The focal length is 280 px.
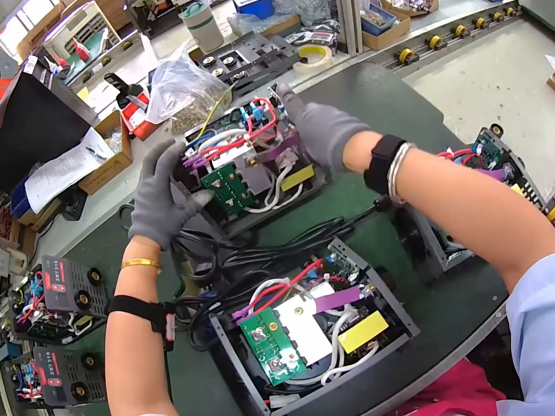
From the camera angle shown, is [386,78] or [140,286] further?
[386,78]

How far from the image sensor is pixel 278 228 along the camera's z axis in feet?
1.60

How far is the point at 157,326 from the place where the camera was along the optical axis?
0.29m

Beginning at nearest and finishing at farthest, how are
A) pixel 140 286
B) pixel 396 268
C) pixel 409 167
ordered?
pixel 409 167 < pixel 140 286 < pixel 396 268

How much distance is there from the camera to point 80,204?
2.159 ft

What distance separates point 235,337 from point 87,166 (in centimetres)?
62.2

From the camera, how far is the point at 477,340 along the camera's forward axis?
332 mm

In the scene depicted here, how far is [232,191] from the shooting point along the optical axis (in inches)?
16.08

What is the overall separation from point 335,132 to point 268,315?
230 millimetres

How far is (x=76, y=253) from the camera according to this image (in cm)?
58.5

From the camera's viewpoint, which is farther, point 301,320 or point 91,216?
point 91,216

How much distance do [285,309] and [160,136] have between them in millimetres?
580

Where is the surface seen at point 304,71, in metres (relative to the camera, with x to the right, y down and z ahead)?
(0.065, -0.334, 0.629)

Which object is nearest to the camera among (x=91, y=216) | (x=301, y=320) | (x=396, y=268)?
(x=301, y=320)

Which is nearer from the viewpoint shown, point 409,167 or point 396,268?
point 409,167

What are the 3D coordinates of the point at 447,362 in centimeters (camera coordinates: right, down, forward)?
(26.3, 24.7, 33.4)

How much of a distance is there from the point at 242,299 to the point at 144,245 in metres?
0.19

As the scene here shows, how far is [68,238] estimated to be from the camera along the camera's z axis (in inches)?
23.71

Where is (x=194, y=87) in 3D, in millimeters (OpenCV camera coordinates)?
(-201, -284, 606)

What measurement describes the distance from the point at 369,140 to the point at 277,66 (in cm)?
46.5

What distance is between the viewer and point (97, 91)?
1.13 metres

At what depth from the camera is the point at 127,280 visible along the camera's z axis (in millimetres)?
295

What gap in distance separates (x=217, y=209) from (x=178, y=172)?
86 millimetres
